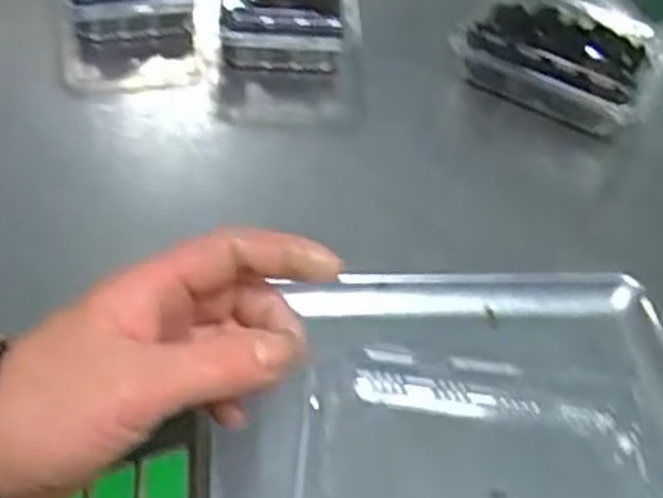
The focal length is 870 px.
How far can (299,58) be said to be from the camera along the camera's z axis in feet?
2.601

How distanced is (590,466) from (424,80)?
0.484 metres

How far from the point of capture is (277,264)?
1.096 feet

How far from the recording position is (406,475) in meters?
0.414

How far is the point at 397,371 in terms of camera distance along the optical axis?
17.33 inches

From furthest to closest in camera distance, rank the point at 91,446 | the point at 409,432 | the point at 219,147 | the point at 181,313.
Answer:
the point at 219,147 → the point at 409,432 → the point at 181,313 → the point at 91,446

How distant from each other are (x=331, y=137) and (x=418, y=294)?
1.031ft

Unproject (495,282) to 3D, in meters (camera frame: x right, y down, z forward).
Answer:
(0.091, 0.018, 0.486)

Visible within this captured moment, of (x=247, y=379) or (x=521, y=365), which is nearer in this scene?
(x=247, y=379)

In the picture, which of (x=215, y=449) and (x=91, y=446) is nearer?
(x=91, y=446)

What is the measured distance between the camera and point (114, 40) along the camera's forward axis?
0.831m

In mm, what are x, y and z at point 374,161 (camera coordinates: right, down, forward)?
(36, -74, 732)

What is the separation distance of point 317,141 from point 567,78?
22.3 cm

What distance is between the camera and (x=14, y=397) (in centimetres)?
27.3

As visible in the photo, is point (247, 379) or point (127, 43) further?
point (127, 43)

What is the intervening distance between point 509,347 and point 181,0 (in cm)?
51.5

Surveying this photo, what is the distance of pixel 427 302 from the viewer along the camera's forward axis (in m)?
0.470

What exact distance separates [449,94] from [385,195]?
0.146 meters

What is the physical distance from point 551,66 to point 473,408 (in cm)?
40.5

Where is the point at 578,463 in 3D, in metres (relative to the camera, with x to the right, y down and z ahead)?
(0.118, 0.102, 0.427)

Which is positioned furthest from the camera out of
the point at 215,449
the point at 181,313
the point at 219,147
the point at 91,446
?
the point at 219,147

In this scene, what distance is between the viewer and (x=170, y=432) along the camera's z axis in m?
0.447

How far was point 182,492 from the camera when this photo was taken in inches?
17.01
